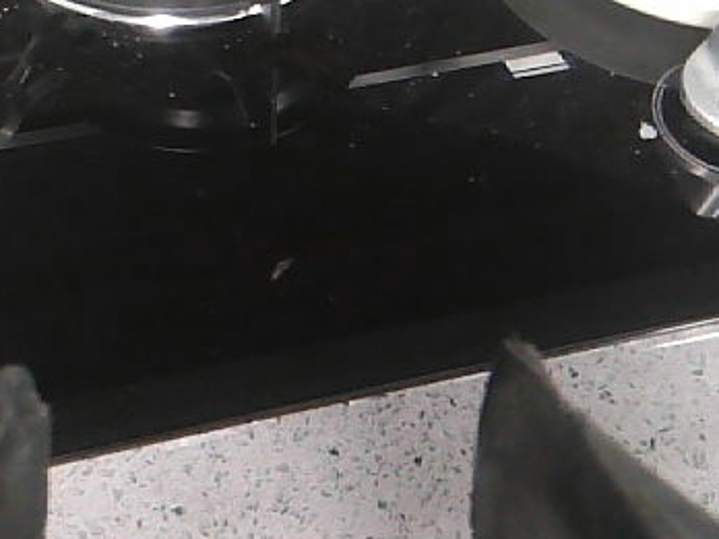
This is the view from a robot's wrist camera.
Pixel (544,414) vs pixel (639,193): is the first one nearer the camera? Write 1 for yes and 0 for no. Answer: 1
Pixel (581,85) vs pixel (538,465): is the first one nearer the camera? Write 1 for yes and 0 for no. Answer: 0
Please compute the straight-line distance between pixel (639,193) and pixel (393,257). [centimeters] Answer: around 8.8 centimeters
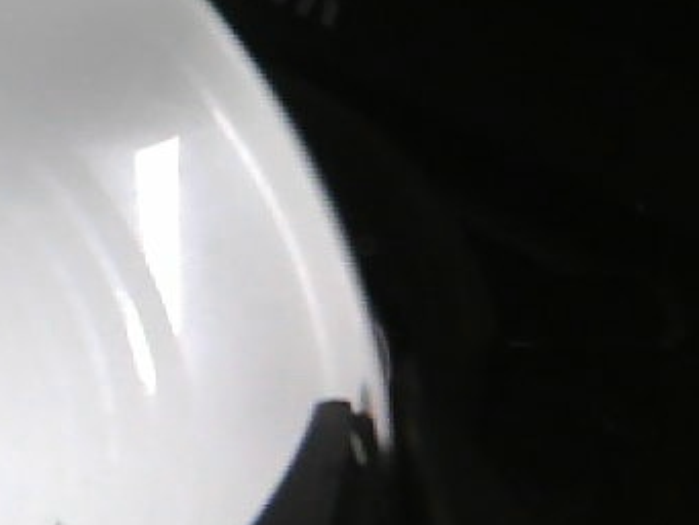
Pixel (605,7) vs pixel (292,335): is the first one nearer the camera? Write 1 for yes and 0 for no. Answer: 0
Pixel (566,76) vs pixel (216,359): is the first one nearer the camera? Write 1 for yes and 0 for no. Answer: 0
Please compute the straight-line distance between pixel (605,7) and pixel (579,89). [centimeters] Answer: around 1.5 centimeters
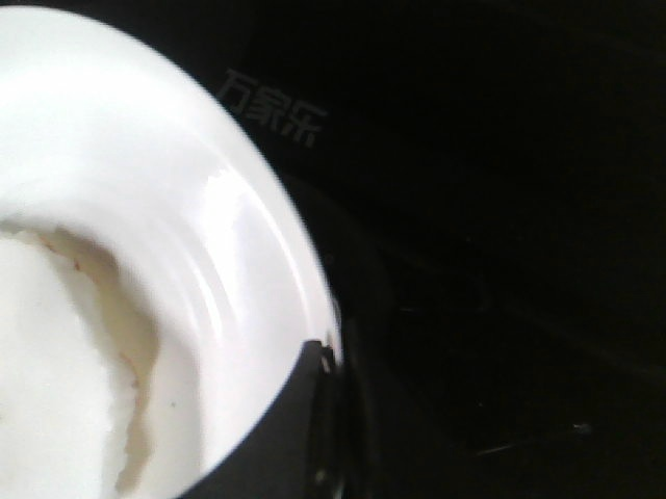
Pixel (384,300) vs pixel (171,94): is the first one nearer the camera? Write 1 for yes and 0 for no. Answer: 0
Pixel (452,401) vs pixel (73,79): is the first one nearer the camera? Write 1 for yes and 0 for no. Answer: 0
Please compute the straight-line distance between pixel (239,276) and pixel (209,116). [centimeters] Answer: around 3.9 centimeters
